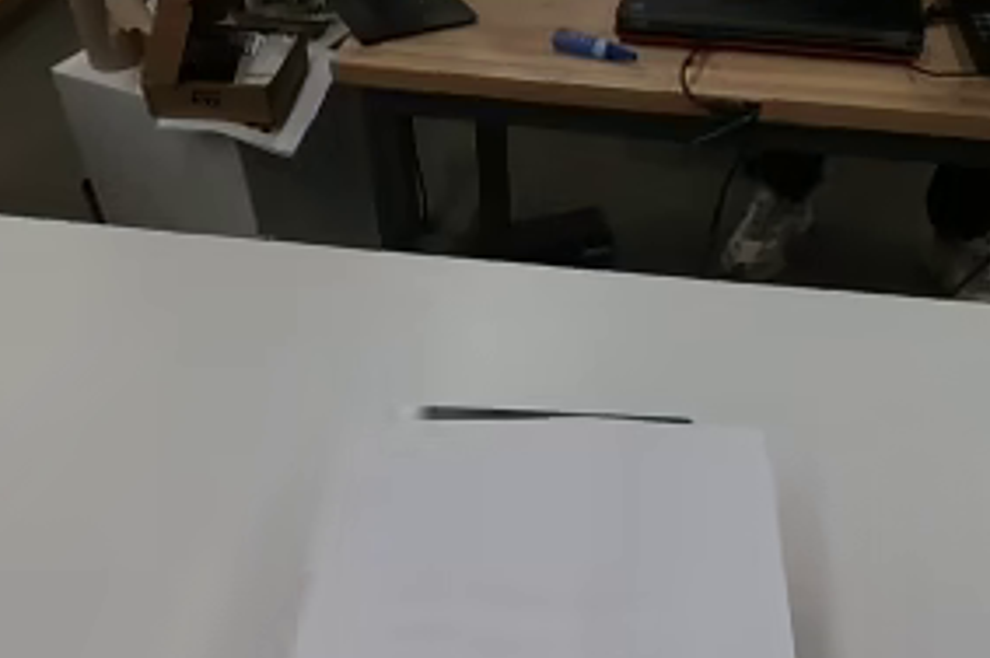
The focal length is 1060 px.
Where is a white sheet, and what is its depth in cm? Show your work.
Position in the image: (547, 582)
Opposite edges: (313, 579), (785, 579)
Span in pixels = 785 - 313 = 472 px
Actual span: about 21.4 cm
Distance = focal length * actual span / span in pixels = 1060 * 21.4 / 472 = 48.1 cm
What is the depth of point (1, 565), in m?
0.636
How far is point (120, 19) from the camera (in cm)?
170.4
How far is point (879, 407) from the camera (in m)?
0.693
